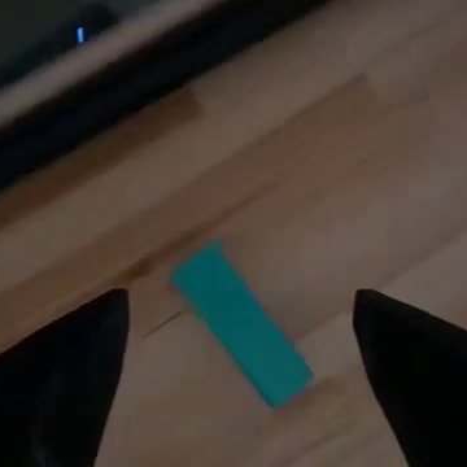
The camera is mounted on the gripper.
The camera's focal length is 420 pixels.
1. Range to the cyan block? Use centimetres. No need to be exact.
Approx. 18 cm
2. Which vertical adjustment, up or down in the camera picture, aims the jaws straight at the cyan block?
Down
